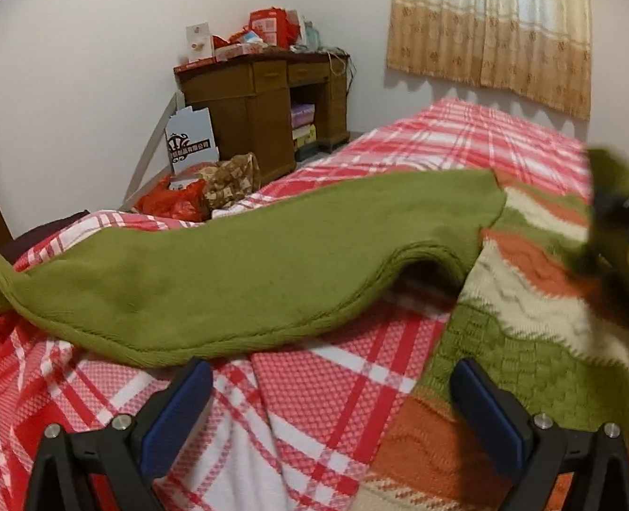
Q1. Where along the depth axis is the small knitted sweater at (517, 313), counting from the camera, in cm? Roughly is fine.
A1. approx. 11 centimetres

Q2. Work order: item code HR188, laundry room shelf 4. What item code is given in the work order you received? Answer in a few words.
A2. Item code HR188

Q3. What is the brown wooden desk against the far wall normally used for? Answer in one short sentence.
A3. It is normally used as a surface for working or writing, and for storing things.

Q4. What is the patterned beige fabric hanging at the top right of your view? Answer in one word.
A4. Curtain

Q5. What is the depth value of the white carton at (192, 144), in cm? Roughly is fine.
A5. approx. 139 centimetres

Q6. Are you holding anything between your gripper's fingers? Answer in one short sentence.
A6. No, the gripper's fingers are open and nothing is gripped between them.

